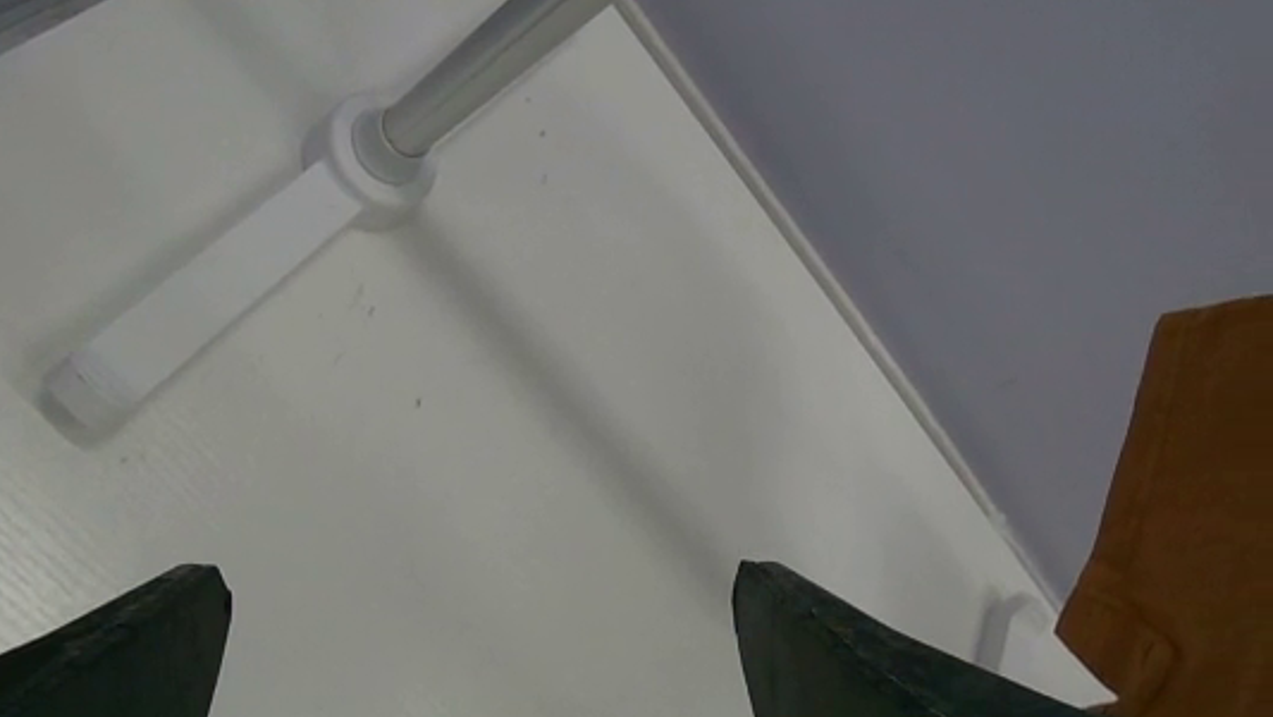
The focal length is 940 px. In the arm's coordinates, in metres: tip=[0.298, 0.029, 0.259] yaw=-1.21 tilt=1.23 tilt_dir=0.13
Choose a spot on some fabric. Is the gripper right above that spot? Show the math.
Fabric: pixel (1169, 610)
Spot straight below the gripper: (145, 678)
Gap right in the picture ~ 0.388 m
Gap up in the picture ~ 0.029 m
Picture right, in the arm's axes = (cos(yaw), sin(yaw)) = (cos(-1.21), sin(-1.21)) = (0.353, -0.936)
Picture up, in the arm's axes = (-sin(yaw), cos(yaw)) = (0.936, 0.353)
Move = gap right * picture right + gap up * picture up = 0.388 * (0.353, -0.936) + 0.029 * (0.936, 0.353) = (0.164, -0.353) m
Target = tip + move = (0.298, 0.029) + (0.164, -0.353) = (0.462, -0.324) m
Distance to move = sqrt(0.164**2 + (-0.353)**2) = 0.389 m
Lined up (within 0.02 m)? 0.389 >= 0.02, so no
